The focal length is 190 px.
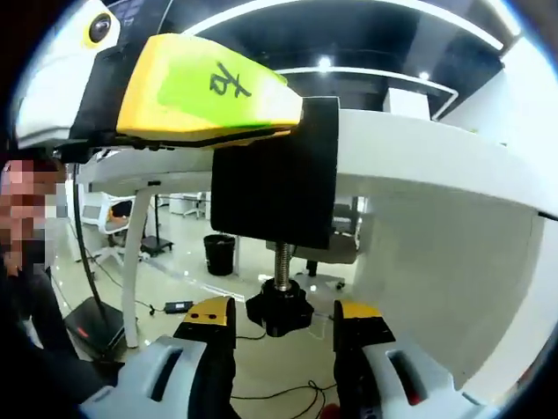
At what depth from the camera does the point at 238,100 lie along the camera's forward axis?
0.146 feet

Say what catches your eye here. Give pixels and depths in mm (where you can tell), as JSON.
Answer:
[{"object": "black knob", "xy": [279, 312], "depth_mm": 87}, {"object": "white desk", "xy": [421, 157]}, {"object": "black clamp", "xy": [275, 179], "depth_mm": 63}]

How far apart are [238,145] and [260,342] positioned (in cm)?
92.1

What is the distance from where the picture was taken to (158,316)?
29.58 inches

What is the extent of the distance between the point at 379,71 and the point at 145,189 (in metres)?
3.404

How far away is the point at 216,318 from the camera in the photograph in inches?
3.06

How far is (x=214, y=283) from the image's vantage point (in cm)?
123.6

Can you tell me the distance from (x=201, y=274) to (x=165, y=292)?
0.386 m

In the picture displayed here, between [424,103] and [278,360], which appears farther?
[424,103]

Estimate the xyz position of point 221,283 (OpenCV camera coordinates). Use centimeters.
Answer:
(-42.8, 54.5, 124.9)

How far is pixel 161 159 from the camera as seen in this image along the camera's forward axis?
89 mm

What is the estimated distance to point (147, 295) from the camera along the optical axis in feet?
2.982

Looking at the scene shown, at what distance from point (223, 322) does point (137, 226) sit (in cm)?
63.2

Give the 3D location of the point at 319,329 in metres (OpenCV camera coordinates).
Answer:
(0.202, 0.630, 0.812)

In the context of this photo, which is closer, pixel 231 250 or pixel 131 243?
pixel 131 243

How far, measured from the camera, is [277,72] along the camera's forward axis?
263.5 centimetres

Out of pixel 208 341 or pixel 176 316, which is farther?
pixel 176 316

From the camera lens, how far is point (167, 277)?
3.910 feet
